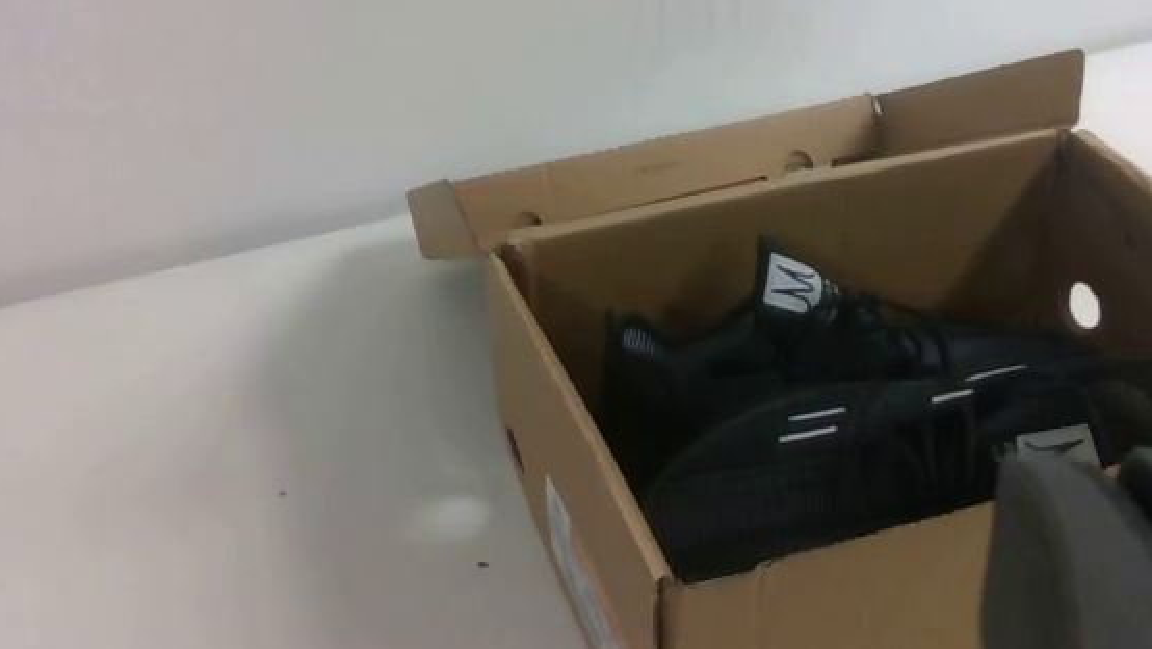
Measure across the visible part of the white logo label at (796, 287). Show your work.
Real size ≈ 2.6 cm
Edges: (767, 277), (820, 295)
Apparent size = sqrt((820 - 767)^2 + (295 - 277)^2) = 56 px
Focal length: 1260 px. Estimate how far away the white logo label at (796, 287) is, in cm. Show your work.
Depth = focal length * real size / apparent size = 1260 * 2.6 / 56 = 58.5 cm
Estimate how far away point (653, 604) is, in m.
0.404
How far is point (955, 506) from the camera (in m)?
0.502
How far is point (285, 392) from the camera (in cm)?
66.9
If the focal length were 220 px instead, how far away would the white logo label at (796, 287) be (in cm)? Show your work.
Depth = focal length * real size / apparent size = 220 * 2.6 / 56 = 10.2 cm
